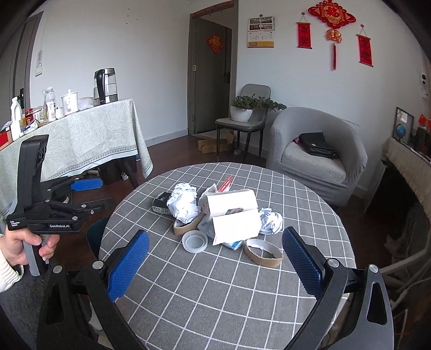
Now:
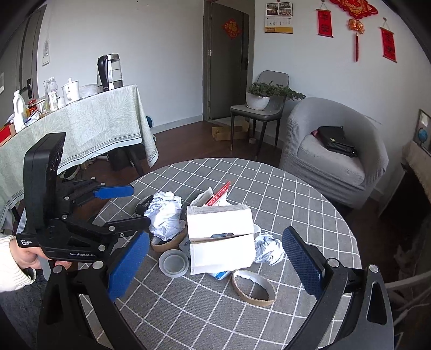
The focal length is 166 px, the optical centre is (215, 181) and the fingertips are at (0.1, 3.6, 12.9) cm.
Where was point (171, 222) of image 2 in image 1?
[191, 207]
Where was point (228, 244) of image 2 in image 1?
[239, 217]
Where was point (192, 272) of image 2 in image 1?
[214, 242]
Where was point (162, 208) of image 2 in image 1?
[183, 196]
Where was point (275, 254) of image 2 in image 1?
[276, 223]
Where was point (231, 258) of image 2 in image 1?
[242, 228]
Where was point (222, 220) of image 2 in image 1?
[233, 199]
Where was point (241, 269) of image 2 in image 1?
[251, 238]
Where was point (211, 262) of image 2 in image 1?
[228, 233]
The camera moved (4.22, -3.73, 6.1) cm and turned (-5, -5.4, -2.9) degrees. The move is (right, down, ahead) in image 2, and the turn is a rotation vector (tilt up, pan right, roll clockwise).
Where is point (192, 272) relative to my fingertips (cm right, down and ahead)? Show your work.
Same point in image 1: (214, 242)
Lens distortion: too large to triangulate
Estimated depth: about 16.6 cm
Right of the camera: about -2.5 cm
Down from the camera: about 10.3 cm
From the fingertips = (right, down, depth) - fingertips = (-2.5, 10.3, 16.6) - (0.1, 3.6, 12.9) = (-2.6, 6.7, 3.7) cm
Between the fingers? no
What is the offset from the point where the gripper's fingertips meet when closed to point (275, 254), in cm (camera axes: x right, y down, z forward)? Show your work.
Same point in image 1: (276, 223)
Lens distortion: too large to triangulate
Estimated depth: about 17.3 cm
Right of the camera: about 7.1 cm
Down from the camera: about 8.6 cm
From the fingertips = (right, down, depth) - fingertips = (7.1, 8.6, 17.3) - (0.1, 3.6, 12.9) = (7.0, 5.0, 4.4) cm
Between the fingers? no
